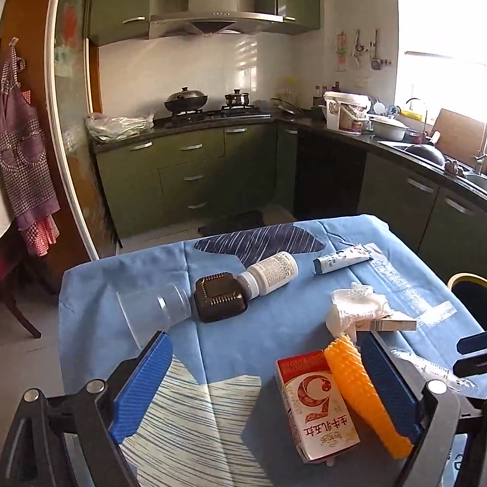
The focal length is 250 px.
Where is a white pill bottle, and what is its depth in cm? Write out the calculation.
Location: (278, 269)
Edges: (241, 287), (296, 262)
Apparent span = sqrt((296 - 241)**2 + (287 - 262)**2) = 60 px
Actual span ~ 8.8 cm
Distance = focal length * actual span / apparent span = 250 * 8.8 / 60 = 36.7 cm
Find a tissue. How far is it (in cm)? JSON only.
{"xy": [354, 305], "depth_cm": 27.6}
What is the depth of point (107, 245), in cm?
136.1
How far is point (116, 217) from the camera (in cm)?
153.1
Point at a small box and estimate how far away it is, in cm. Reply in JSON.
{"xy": [324, 431], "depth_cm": 19.2}
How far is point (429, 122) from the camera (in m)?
1.102
